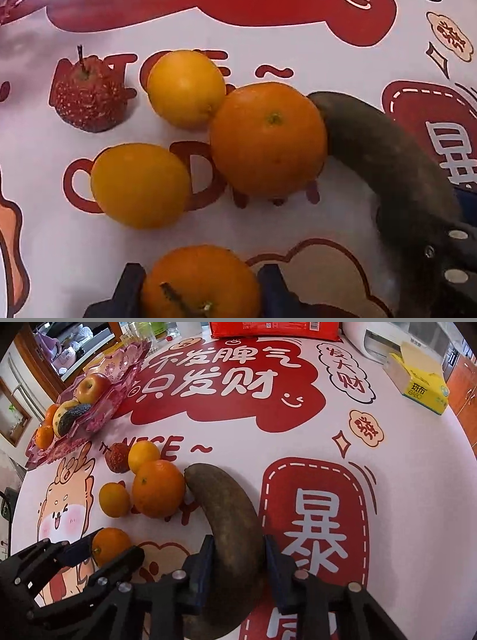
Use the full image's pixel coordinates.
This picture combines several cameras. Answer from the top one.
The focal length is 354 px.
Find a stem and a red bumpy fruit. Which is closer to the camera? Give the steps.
Stem: pixel (192, 312), depth ≈ 9.3 cm
Red bumpy fruit: pixel (86, 95), depth ≈ 13.3 cm
Depths: 9.3 < 13.3
Closer: stem
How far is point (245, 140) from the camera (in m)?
0.121
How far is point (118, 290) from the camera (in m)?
0.099
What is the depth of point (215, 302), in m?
0.095
